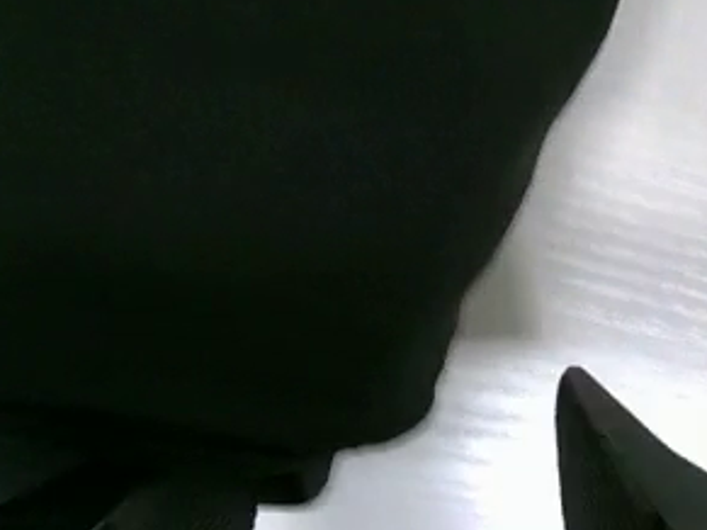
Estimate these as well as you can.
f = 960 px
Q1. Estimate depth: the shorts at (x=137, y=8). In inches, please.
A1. I'd estimate 5.4 inches.

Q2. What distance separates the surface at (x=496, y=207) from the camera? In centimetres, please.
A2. Around 15.3 centimetres.

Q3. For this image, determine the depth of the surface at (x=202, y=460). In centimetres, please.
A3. I'd say 11.6 centimetres.

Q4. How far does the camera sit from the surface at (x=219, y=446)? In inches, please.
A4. It's roughly 4.6 inches from the lens.

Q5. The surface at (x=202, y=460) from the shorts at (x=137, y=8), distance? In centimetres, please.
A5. About 6.4 centimetres apart.

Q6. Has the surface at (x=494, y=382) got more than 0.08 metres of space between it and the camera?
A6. yes

